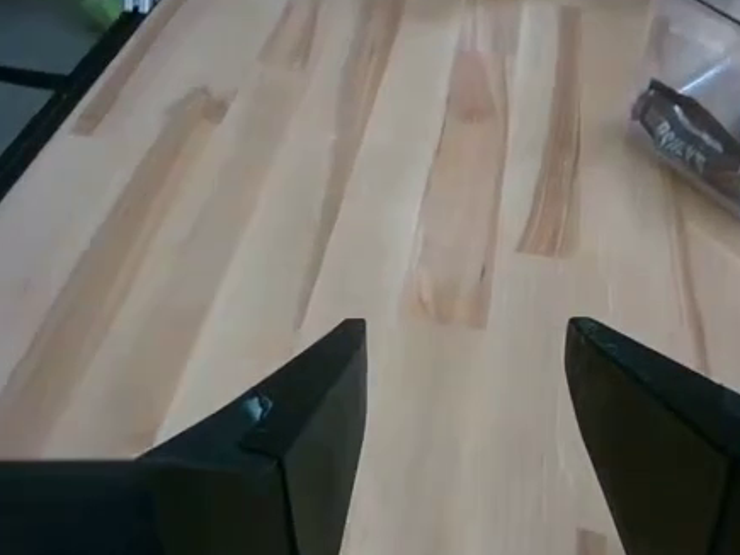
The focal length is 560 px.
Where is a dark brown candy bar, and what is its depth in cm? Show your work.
Location: (691, 138)
Edge pixels: (680, 162), (714, 117)
Apparent span = sqrt((714 - 680)^2 + (162 - 117)^2) = 56 px
Real span: about 2.9 cm
Distance from the camera = focal length * real span / apparent span = 560 * 2.9 / 56 = 29.0 cm
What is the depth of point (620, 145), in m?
0.336
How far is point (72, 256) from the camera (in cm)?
28.5
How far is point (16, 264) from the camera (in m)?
0.282
